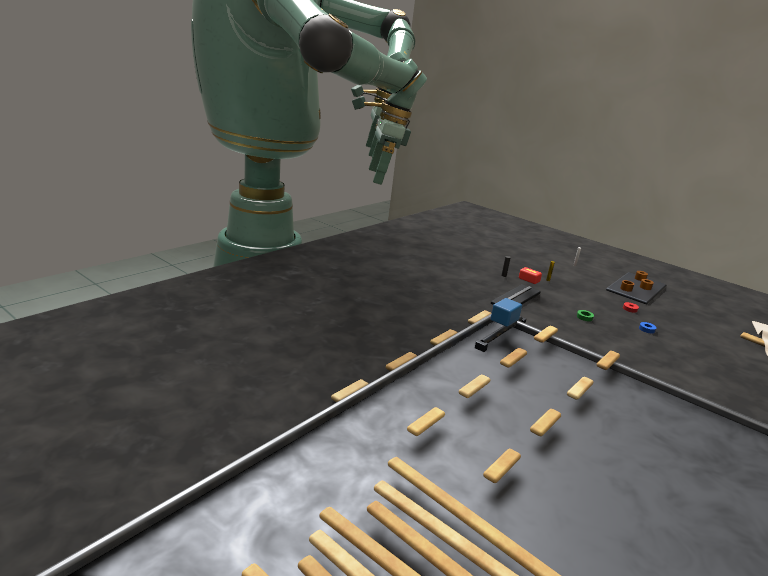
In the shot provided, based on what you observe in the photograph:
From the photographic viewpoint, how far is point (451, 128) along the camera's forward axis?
347.2 centimetres

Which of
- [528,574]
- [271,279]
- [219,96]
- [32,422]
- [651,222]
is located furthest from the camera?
[651,222]

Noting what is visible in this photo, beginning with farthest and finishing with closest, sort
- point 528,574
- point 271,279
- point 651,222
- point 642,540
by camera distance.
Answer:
1. point 651,222
2. point 271,279
3. point 642,540
4. point 528,574

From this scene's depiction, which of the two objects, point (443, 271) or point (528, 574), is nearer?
point (528, 574)

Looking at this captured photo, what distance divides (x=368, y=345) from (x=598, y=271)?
0.781 meters

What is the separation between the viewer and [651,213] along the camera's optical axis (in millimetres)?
2875

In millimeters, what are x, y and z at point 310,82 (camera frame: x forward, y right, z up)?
(1426, -182, 509)

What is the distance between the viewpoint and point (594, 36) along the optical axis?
2.835m

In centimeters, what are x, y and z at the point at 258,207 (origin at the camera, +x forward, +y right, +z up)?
(156.1, -34.0, 21.8)

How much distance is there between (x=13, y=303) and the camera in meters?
2.481

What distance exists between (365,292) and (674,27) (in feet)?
7.467

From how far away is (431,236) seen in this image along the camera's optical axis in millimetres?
1620

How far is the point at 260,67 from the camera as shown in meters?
1.312

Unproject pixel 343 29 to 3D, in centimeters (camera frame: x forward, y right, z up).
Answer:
(97.5, -6.9, 43.8)

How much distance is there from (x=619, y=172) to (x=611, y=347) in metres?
2.069

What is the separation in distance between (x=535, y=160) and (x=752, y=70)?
3.470 feet

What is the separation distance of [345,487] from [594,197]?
270.6 cm

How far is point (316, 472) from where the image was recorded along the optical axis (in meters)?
0.712

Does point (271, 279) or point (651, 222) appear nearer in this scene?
point (271, 279)

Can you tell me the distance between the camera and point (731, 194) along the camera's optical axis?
2635 millimetres

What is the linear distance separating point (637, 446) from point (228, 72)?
114.0 cm

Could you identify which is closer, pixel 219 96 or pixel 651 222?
pixel 219 96

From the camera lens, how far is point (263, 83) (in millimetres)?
1333
